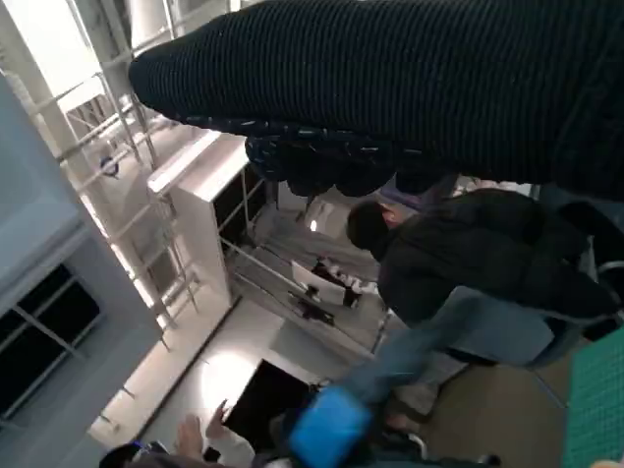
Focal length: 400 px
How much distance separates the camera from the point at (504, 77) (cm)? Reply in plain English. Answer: From where the picture was taken, the point at (504, 77) is about 5.9 centimetres away.
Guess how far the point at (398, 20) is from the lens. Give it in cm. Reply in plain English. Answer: The point at (398, 20) appears at a camera distance of 6.4 centimetres.
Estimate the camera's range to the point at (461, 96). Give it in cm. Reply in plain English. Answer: Relative to the camera, the point at (461, 96) sits at a depth of 6.2 centimetres.
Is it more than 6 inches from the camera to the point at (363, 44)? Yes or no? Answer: No.
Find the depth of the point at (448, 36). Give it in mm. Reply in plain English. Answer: The camera sees the point at (448, 36) at a depth of 61 millimetres.
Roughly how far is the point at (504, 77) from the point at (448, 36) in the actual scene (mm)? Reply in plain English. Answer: Going straight from the point at (504, 77) to the point at (448, 36) covers 11 millimetres.
